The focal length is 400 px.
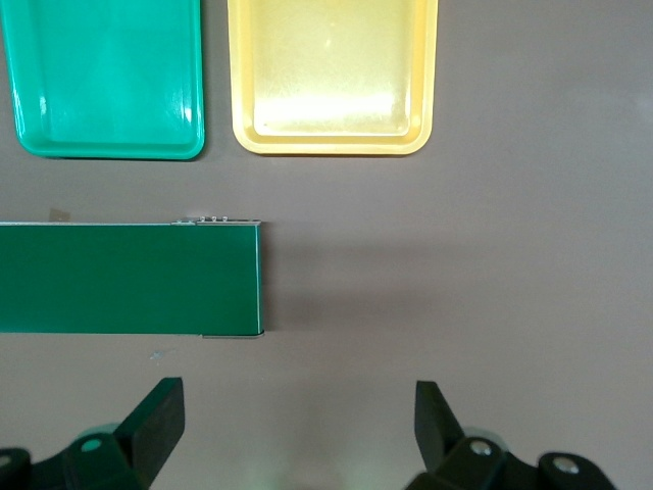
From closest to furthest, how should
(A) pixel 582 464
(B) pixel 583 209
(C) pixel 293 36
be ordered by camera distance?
(A) pixel 582 464 → (C) pixel 293 36 → (B) pixel 583 209

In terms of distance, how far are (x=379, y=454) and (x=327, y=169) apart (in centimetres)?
47.0

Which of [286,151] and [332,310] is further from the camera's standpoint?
[332,310]

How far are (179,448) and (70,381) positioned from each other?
20.4cm

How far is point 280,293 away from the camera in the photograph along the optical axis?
23.41 inches

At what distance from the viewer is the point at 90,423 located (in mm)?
638

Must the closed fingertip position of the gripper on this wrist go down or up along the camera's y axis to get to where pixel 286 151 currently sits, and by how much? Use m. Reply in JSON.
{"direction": "up", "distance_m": 0.187}

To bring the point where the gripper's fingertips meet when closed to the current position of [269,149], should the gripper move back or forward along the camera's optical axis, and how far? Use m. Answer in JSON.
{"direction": "forward", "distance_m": 0.367}

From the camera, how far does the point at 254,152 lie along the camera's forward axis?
53.2cm

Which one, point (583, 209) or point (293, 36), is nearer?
point (293, 36)

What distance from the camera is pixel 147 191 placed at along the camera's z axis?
22.25 inches

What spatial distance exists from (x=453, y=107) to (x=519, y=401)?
18.50 inches

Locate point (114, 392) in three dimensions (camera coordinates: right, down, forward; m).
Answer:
(-0.344, 0.234, 0.628)

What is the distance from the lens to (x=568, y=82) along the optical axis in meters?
0.536

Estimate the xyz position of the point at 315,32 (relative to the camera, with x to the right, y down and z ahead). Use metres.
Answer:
(-0.018, -0.286, 0.523)

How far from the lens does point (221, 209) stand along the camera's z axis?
0.570m

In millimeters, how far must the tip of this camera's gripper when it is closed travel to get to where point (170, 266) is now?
405

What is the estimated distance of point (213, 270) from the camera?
519mm

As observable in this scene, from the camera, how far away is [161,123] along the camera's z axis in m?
0.546

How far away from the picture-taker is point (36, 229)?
0.504 m

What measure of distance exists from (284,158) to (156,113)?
0.611 ft

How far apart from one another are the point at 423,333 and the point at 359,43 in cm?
42.7

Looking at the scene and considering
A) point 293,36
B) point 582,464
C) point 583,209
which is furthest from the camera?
point 583,209

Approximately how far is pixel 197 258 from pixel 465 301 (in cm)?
39.4

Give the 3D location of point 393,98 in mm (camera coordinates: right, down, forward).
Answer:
(88, -204, 541)

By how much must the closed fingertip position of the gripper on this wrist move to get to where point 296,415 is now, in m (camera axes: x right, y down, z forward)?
(-0.042, 0.214, 0.472)

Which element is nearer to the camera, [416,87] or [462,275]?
[416,87]
